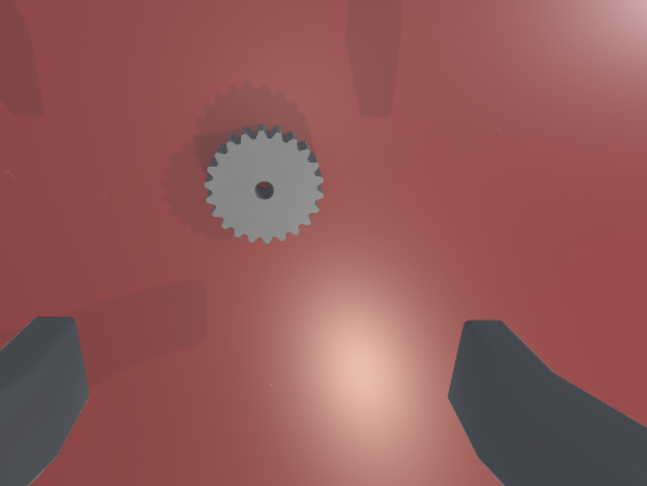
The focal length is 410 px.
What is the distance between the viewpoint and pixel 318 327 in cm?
16.2

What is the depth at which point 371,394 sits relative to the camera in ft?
0.593

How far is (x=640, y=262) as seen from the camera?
165 millimetres

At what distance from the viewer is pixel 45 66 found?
0.355ft

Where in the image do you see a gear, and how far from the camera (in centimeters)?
[263, 202], 12.4 centimeters

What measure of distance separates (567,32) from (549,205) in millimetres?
55

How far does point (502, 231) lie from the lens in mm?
152

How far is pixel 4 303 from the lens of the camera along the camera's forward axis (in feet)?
0.463

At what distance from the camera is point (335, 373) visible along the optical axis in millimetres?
173

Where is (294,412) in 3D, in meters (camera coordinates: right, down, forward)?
(-0.013, 0.071, 0.181)

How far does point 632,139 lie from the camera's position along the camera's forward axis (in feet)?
0.466

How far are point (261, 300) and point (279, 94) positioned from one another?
0.243ft

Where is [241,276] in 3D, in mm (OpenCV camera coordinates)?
(-30, 12, 148)
